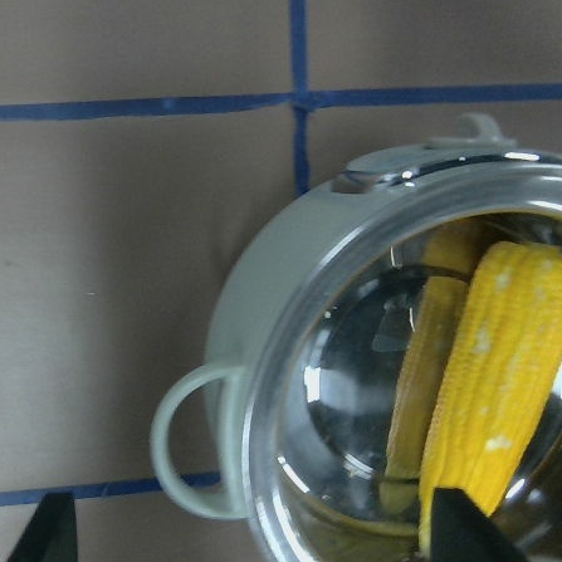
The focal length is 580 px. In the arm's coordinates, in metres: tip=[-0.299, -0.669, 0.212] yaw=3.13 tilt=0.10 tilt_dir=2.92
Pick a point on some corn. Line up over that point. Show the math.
Corn: at (528, 292)
Where the gripper would land: (212, 399)
Offset right in the image ≈ 0.162 m
Offset up in the image ≈ 0.037 m
Image right, in the arm's axes = (cos(yaw), sin(yaw)) = (cos(3.13), sin(3.13)) = (-1.000, 0.012)
Image up, in the arm's axes = (-sin(yaw), cos(yaw)) = (-0.012, -1.000)
Move = offset right × image right + offset up × image up = 0.162 × (-1.000, 0.012) + 0.037 × (-0.012, -1.000) = (-0.162, -0.035) m
Target = tip + move = (-0.299, -0.669) + (-0.162, -0.035) = (-0.461, -0.704) m
Length of the move = √((-0.162)² + (-0.035)²) = 0.166 m
Lined up to begin with (within 0.02 m)? 0.166 ≥ 0.02, so no
